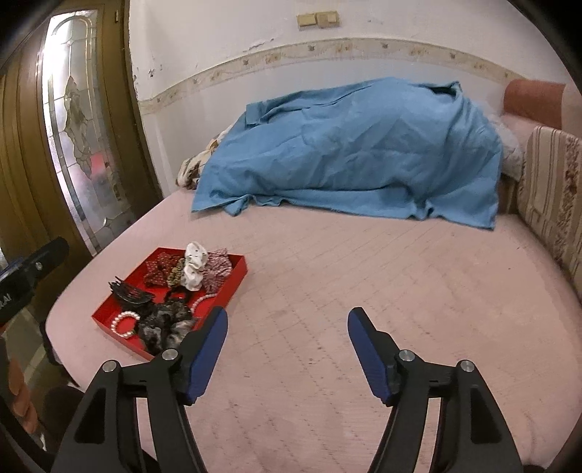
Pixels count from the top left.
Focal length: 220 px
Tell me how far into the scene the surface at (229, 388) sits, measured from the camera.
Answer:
It's 8.9 inches away.
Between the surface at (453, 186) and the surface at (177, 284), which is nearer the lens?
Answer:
It's the surface at (177, 284).
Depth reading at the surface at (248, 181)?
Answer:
25.7 inches.
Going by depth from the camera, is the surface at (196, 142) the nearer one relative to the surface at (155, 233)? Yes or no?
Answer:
no
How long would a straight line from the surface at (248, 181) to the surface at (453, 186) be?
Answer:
I get 24.0 inches.
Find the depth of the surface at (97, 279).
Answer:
The depth is 17.6 inches.
